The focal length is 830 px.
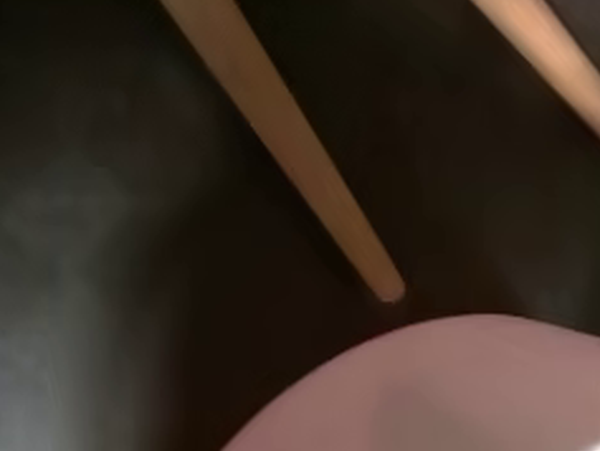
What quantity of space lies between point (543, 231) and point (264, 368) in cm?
5.3

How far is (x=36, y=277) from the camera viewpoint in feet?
0.33

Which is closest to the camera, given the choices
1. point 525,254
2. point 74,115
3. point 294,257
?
point 74,115

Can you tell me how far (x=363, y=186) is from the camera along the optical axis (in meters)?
0.12

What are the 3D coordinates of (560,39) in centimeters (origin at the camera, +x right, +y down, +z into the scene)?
(3.7, -2.6, 12.4)

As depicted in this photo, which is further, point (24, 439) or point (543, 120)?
point (543, 120)

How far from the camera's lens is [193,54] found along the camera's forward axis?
0.10 metres

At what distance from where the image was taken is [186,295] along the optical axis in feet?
0.36

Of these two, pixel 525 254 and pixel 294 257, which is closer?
pixel 294 257

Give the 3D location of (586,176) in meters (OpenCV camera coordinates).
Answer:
(0.046, -0.008, 0.140)

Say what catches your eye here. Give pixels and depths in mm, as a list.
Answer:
- chopsticks [236,74]: 101 mm

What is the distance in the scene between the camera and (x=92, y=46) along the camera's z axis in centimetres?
9.3

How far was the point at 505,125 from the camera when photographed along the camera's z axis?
0.418ft

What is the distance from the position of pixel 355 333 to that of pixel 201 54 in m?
0.05

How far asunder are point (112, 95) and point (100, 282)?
0.95 inches

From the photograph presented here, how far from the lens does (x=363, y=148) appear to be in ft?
0.38

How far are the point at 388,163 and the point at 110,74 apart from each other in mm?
43

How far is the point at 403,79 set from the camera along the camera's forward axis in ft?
0.38
